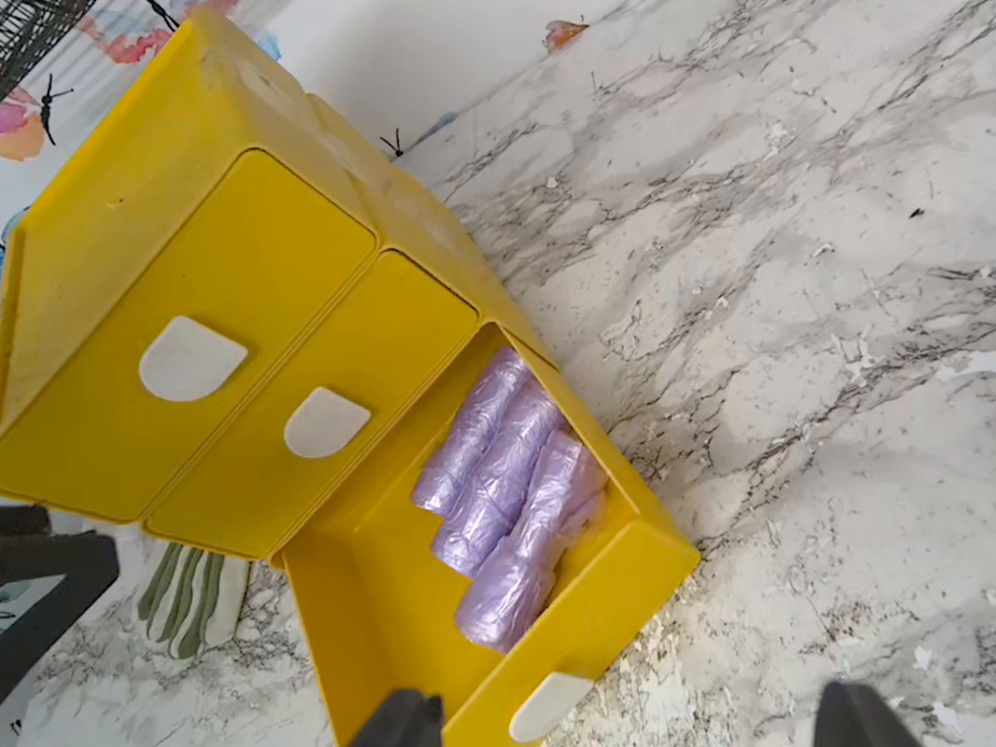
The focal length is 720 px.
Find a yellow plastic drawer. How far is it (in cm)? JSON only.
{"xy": [398, 323], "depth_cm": 36.9}
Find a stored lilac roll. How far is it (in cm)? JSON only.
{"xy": [447, 468], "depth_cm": 41.7}
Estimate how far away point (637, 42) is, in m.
0.57
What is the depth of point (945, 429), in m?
0.32
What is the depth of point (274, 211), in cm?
30.6
